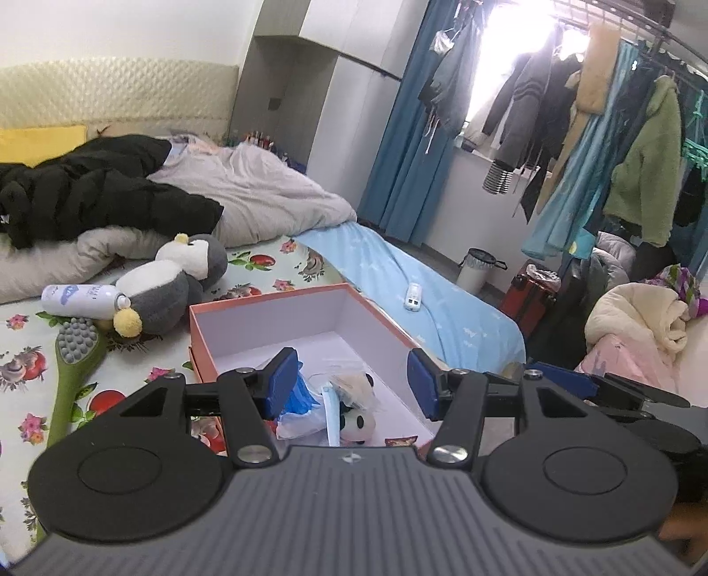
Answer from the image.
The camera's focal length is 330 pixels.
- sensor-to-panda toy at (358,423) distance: 44.0 cm
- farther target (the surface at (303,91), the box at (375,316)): the surface at (303,91)
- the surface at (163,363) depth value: 49.0 cm
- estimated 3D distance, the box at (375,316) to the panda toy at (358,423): 20.9 cm
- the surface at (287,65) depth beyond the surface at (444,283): 94.4 cm
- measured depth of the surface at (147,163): 82.5 cm
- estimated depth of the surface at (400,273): 102.5 cm
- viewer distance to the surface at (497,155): 115.2 cm
